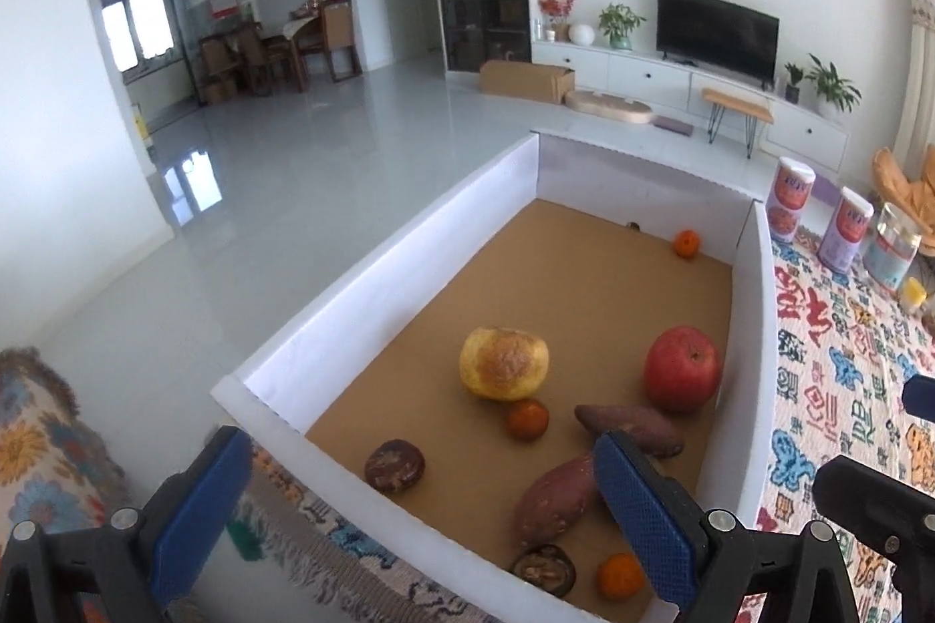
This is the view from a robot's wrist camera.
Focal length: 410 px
(1) How wide does the hand have to open to take the wrinkled yellow apple seen at (501, 364)?
Solution: 0.063 m
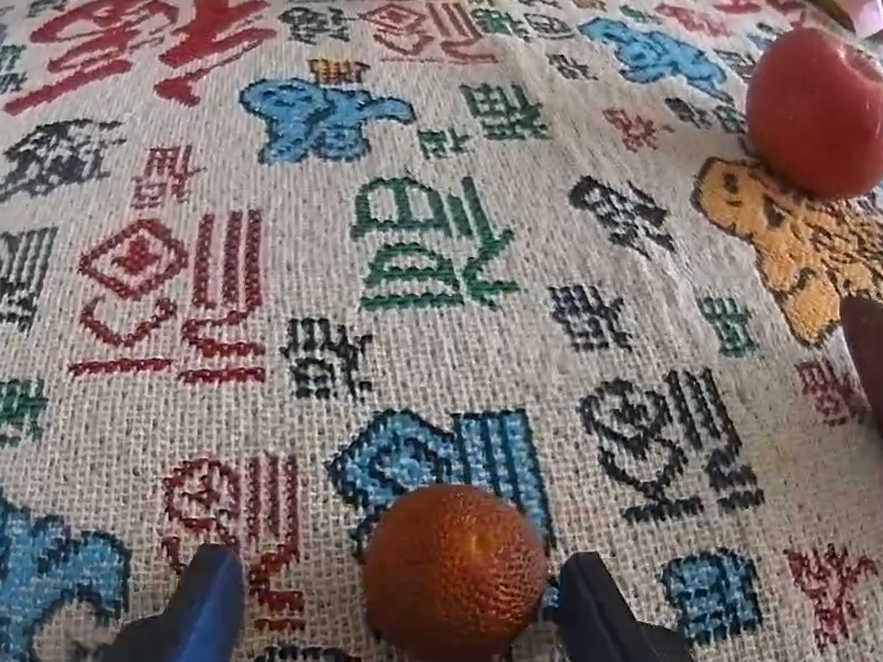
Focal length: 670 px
(2) How wide does the hand have to open to take the yellow-brown round fruit seen at (456, 571)?
Solution: 0.029 m
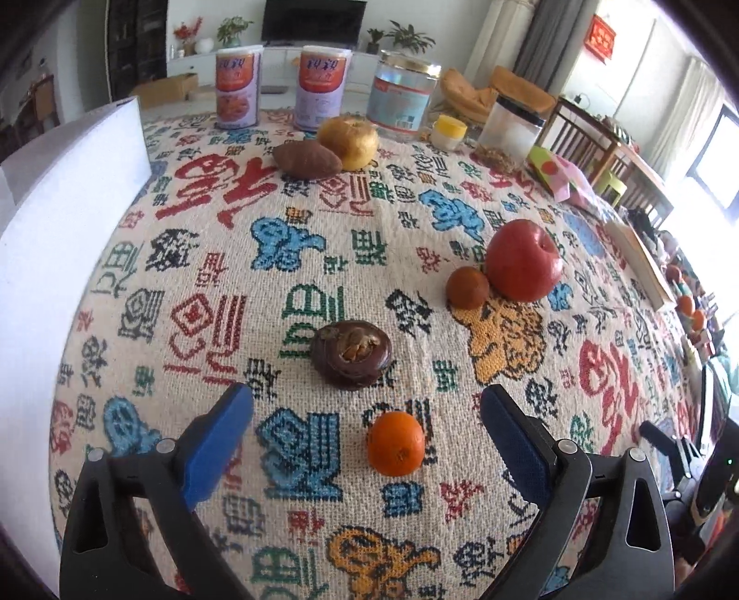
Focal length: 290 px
(3) How wide does the hand have to open to take the brown oval fruit seen at (350, 353)?
Solution: 0.043 m
